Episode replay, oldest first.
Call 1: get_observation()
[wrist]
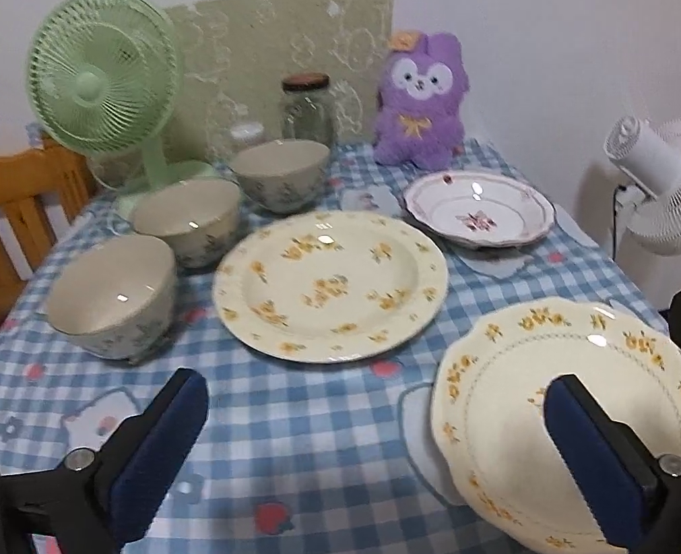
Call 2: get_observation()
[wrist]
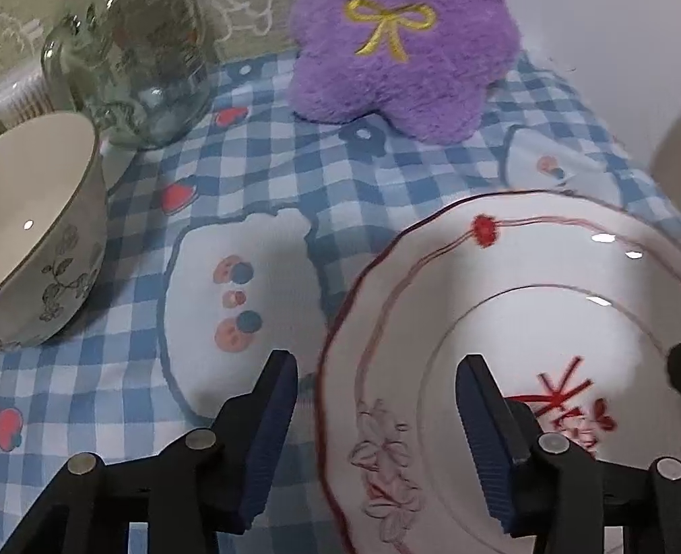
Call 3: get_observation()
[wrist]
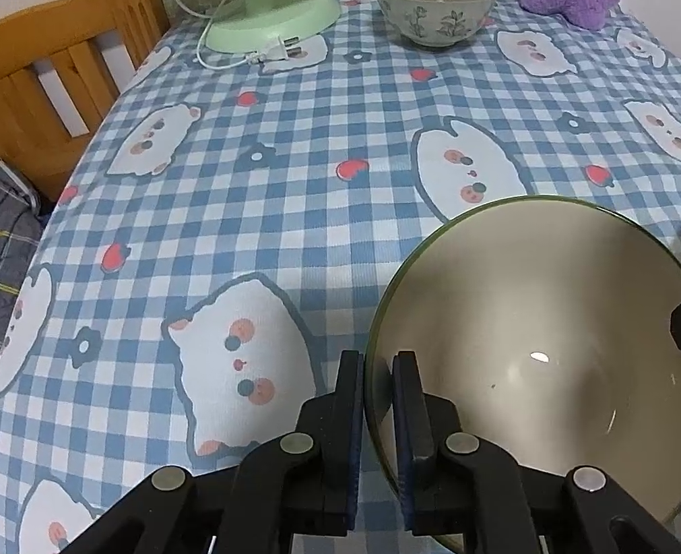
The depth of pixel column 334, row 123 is 0.31 m.
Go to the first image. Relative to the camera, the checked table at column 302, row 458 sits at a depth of 0.26 m.
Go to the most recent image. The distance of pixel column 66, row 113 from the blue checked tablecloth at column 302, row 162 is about 0.65 m.
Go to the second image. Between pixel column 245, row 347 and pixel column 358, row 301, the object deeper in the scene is pixel column 245, row 347.
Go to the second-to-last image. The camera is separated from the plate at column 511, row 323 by 0.15 m.
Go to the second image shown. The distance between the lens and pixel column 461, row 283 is 0.15 m.
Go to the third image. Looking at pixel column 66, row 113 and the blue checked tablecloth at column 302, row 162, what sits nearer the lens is the blue checked tablecloth at column 302, row 162.
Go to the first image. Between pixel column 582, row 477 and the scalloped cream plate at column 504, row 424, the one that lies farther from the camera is the scalloped cream plate at column 504, row 424.
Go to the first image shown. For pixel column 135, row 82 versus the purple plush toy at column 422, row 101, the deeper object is the purple plush toy at column 422, row 101.
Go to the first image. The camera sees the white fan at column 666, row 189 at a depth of 0.57 m.
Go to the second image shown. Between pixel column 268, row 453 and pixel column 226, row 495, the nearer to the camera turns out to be pixel column 226, row 495.
